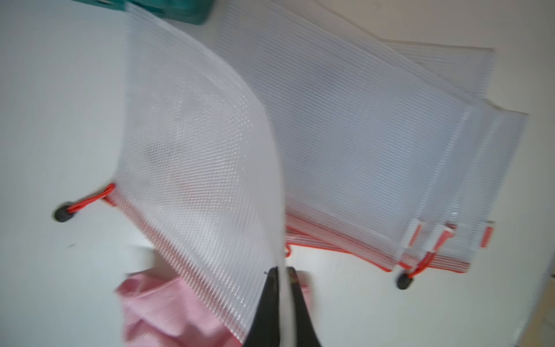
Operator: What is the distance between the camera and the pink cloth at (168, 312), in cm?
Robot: 22.4 centimetres.
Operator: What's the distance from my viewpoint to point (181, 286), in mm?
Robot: 221 millimetres.
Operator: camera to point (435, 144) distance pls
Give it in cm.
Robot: 20.1 centimetres.
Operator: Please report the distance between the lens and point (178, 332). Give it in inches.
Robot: 8.9 inches.
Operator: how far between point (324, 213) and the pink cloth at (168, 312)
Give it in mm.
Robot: 210 millimetres.
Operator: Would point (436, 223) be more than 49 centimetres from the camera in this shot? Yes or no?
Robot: No.
